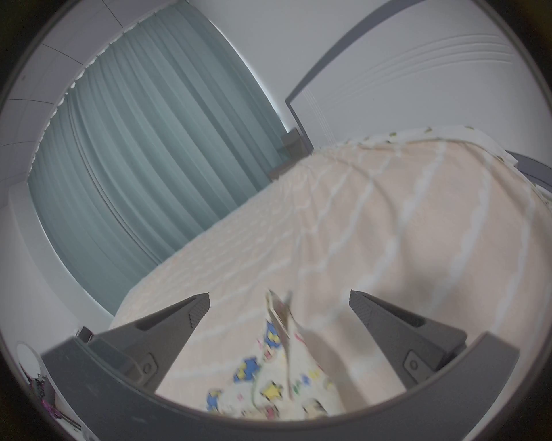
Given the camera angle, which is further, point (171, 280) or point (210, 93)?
point (210, 93)

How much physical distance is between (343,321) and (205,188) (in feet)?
4.274

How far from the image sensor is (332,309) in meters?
0.166

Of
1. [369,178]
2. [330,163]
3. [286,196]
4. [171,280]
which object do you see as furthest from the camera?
[171,280]

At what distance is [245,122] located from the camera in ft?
3.696

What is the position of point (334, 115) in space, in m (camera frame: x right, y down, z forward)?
(0.284, -0.511, 0.603)

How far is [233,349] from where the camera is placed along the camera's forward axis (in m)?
0.185

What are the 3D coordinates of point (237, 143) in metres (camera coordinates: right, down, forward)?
(-0.325, -0.659, 1.162)

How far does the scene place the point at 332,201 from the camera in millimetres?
272

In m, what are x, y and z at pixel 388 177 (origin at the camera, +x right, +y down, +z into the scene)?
(0.156, -0.059, 0.172)

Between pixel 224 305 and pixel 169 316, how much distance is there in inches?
10.94

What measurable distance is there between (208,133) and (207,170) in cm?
31.2

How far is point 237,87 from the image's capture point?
3.283 ft

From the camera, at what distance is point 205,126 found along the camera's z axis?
1025 millimetres

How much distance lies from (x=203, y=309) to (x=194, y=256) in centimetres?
69.6

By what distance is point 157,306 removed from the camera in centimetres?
44.7

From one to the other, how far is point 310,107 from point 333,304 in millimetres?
930

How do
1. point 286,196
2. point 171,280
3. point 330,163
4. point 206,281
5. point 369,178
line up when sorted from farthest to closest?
point 171,280 → point 286,196 → point 206,281 → point 330,163 → point 369,178

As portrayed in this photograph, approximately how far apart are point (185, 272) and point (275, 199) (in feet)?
1.633

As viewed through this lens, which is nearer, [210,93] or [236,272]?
[236,272]

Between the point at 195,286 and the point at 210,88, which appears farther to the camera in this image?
the point at 210,88

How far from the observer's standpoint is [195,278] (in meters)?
0.462

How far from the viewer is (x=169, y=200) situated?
1.132 meters
